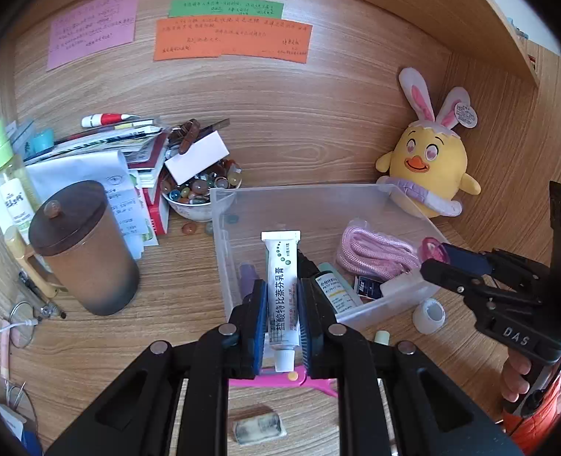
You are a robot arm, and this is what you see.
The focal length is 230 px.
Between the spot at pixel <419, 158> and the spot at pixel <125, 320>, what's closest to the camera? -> The closer one is the spot at pixel <125, 320>.
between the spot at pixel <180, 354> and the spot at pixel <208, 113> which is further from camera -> It's the spot at pixel <208, 113>.
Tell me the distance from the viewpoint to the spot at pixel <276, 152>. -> 351 millimetres, roughly.
